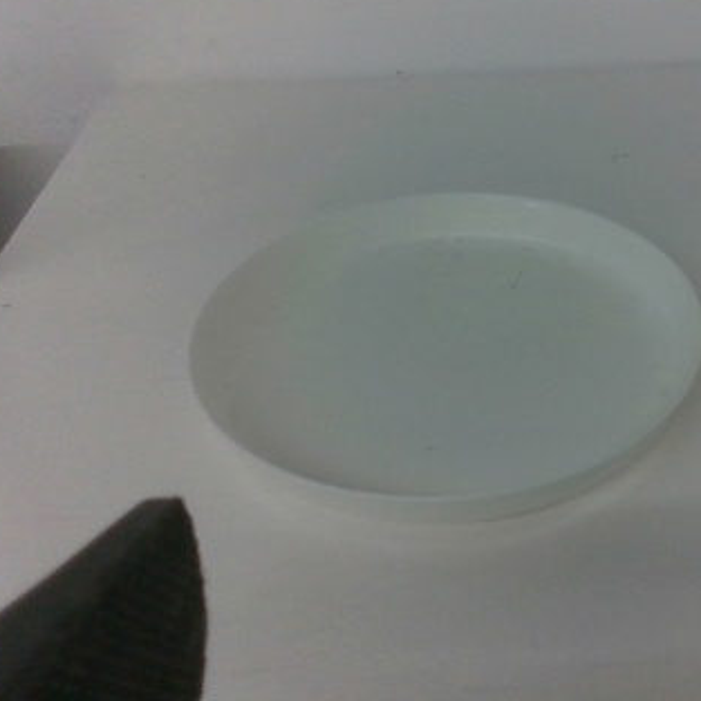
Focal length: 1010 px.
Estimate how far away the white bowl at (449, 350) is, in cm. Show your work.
True span ≈ 18.5 cm
Edges: (196, 326), (695, 376)
Span in the image = sqrt((695 - 196)^2 + (376 - 326)^2) = 501 px
Depth = focal length * true span / span in the image = 1010 * 18.5 / 501 = 37.3 cm
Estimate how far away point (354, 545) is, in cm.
31.1
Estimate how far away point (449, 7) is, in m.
0.613
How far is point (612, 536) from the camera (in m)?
0.310
